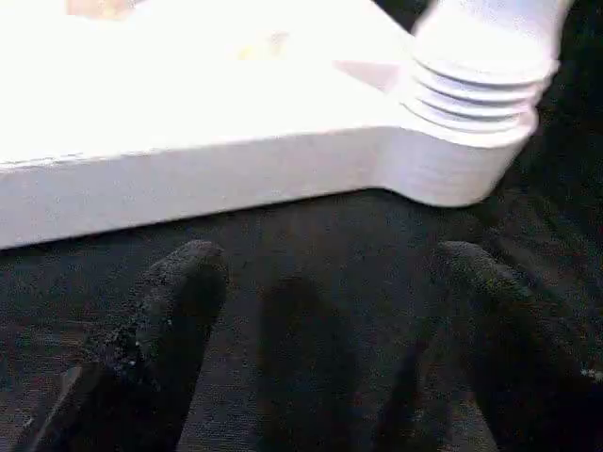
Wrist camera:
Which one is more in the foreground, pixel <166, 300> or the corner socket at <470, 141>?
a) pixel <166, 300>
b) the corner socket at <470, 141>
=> a
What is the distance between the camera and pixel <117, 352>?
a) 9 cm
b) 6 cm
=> b
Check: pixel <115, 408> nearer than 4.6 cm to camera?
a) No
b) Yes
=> a
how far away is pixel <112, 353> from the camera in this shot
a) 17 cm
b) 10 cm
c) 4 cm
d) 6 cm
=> d
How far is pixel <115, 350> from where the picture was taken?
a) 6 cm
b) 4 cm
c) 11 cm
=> a
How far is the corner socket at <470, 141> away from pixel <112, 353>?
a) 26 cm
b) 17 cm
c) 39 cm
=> b
